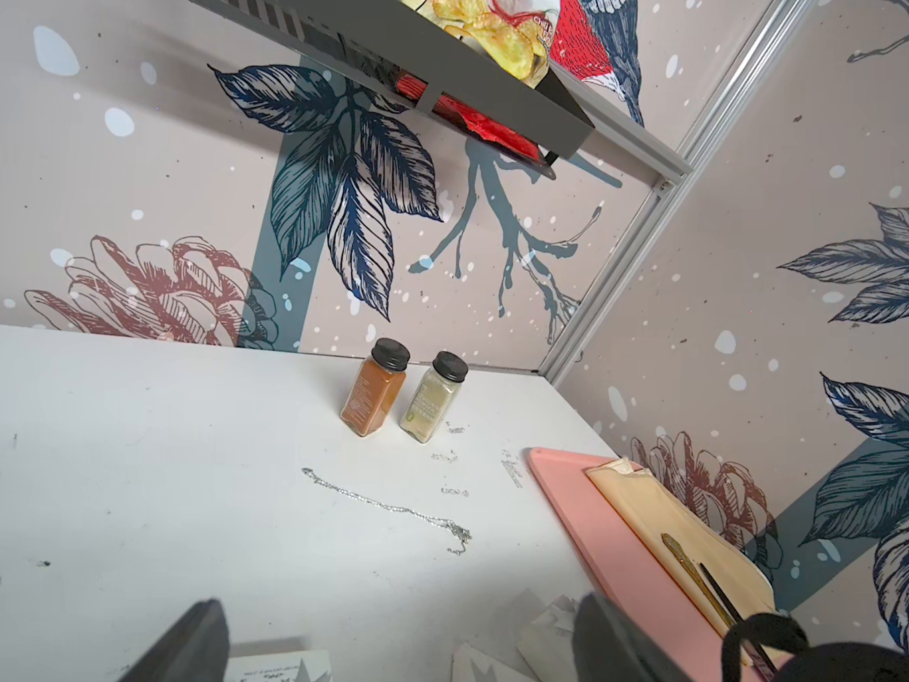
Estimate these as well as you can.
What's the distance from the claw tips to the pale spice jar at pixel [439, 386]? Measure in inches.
17.5in
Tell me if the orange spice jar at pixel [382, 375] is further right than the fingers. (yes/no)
no
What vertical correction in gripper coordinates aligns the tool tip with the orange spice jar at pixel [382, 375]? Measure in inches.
down 5.7in
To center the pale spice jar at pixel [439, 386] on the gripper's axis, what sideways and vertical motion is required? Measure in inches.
right 1.9in and down 6.9in
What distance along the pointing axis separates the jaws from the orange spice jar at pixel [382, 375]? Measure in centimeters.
37.4cm
